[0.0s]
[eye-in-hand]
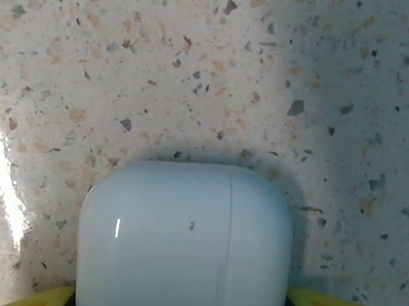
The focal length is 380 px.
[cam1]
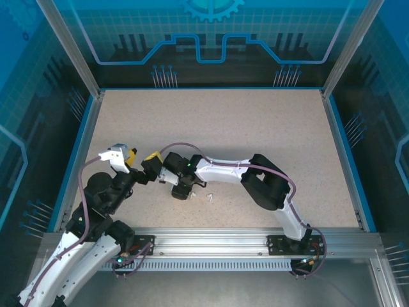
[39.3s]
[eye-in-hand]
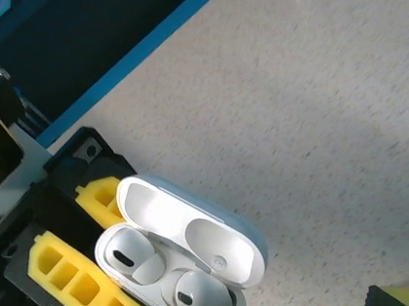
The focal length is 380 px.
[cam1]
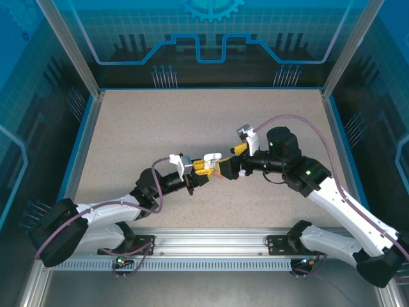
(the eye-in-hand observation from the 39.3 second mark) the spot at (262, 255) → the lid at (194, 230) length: 0.024 meters
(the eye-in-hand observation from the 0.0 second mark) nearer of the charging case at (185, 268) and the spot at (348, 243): The charging case at (185, 268)
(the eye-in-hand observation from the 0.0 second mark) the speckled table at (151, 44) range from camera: 0.087 meters
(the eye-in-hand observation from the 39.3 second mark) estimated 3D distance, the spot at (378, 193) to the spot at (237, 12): 0.416 meters
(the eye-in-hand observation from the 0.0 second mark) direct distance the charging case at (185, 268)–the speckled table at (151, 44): 0.050 meters
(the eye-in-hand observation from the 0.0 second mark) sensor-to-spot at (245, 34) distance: 0.089 meters
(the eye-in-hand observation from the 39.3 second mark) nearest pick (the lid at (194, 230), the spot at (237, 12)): The lid at (194, 230)
